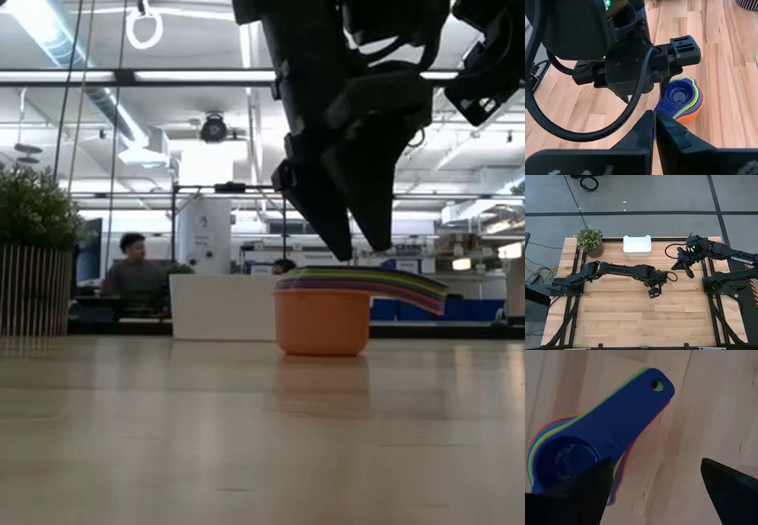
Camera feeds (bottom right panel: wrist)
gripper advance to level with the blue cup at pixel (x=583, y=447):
2 cm
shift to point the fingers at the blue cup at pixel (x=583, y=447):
6 cm left, 1 cm up
